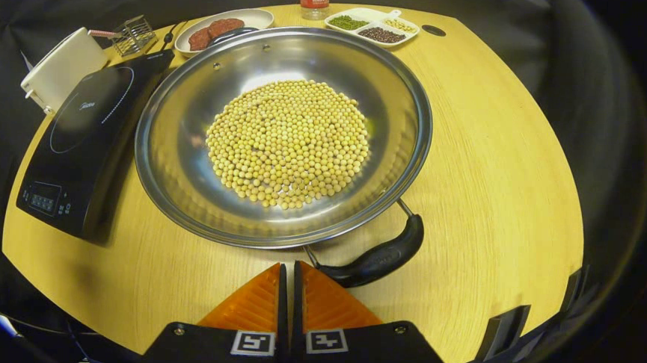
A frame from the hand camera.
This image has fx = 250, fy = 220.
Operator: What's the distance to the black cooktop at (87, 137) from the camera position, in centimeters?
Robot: 18.3 cm
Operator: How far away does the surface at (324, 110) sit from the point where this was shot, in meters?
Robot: 0.246 m
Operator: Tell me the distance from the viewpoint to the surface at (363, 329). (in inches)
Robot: 2.9 in
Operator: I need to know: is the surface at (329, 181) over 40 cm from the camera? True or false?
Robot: false
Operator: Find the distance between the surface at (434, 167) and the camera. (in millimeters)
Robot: 233 mm
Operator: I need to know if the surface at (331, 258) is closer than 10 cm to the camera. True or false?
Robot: false
